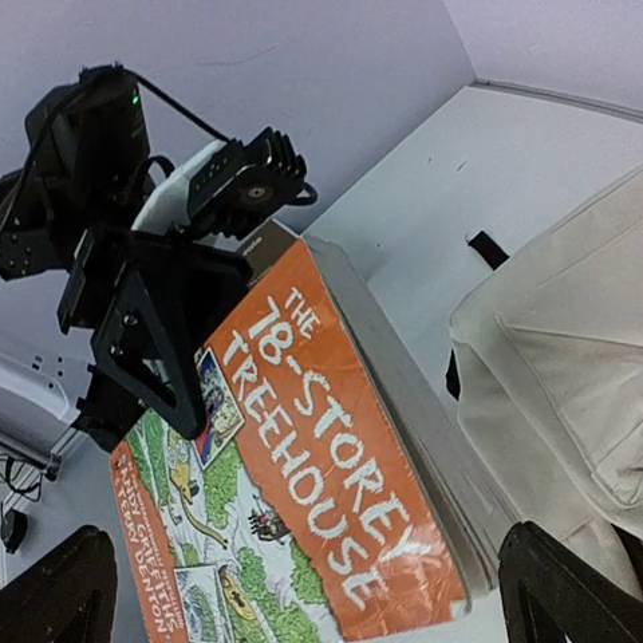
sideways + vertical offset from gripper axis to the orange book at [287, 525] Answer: left by 1.0 centimeters and down by 3.9 centimeters
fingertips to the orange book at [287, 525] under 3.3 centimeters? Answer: no
